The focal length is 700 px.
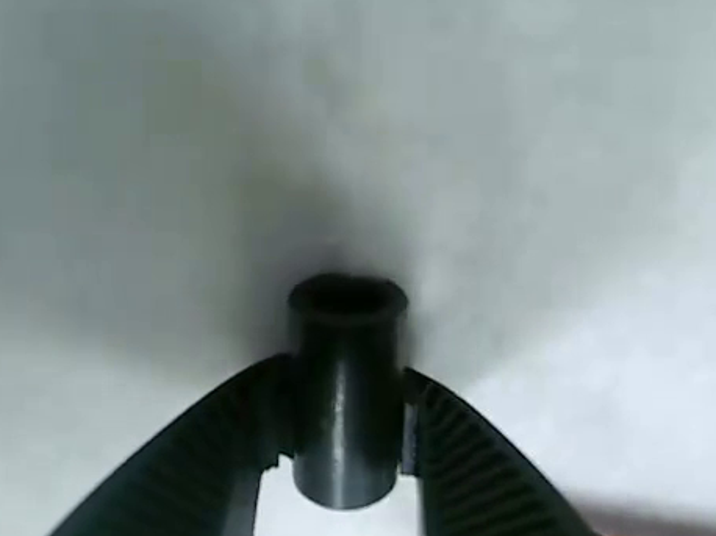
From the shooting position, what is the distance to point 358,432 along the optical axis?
4.51 inches

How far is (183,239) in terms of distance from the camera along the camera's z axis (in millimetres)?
118

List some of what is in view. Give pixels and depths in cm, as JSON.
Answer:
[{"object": "black sleeve", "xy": [347, 380], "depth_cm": 11.1}]

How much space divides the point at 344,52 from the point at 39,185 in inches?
2.10

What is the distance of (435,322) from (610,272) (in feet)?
0.102

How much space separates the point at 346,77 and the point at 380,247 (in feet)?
0.093

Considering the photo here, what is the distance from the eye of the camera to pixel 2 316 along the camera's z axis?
4.89 inches

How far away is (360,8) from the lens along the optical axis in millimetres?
105

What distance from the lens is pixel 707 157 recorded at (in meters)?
0.112

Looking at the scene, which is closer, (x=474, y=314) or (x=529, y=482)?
(x=529, y=482)

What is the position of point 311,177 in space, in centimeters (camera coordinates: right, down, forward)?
(-0.7, -1.5, 11.4)

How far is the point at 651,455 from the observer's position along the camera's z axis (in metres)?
0.133

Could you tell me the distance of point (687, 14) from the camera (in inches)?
4.11

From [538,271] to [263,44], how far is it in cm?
5.8

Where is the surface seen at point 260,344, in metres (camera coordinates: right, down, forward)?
(-0.018, 0.014, 0.126)

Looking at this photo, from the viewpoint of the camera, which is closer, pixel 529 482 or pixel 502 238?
pixel 529 482

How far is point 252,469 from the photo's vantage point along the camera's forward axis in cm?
10.8

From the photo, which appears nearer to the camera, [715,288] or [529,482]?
[529,482]
